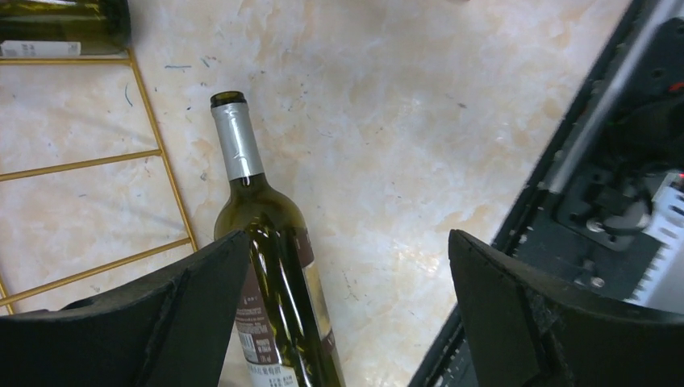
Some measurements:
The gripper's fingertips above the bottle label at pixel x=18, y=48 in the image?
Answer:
No.
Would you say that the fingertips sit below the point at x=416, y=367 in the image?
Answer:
No.
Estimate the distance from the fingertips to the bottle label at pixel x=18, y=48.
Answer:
11.1 in.
